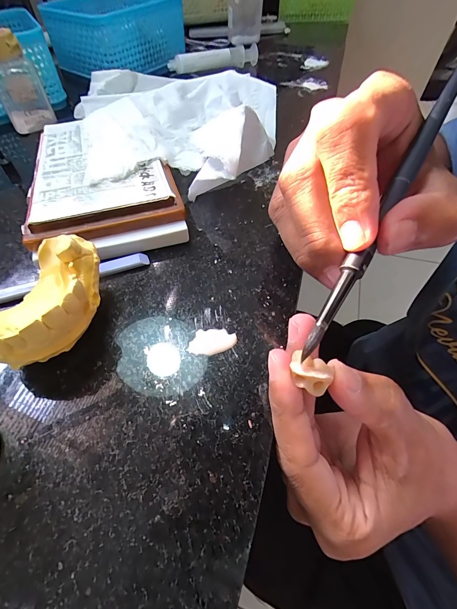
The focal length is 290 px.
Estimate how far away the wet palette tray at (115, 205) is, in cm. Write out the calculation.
Edge pixels: (21, 226), (187, 227)
Actual span ≈ 12.3 cm
Apparent span = √((187 - 21)² + (227 - 226)²) = 166 px
Depth = focal length · actual span / apparent span = 290 · 12.3 / 166 = 21.5 cm
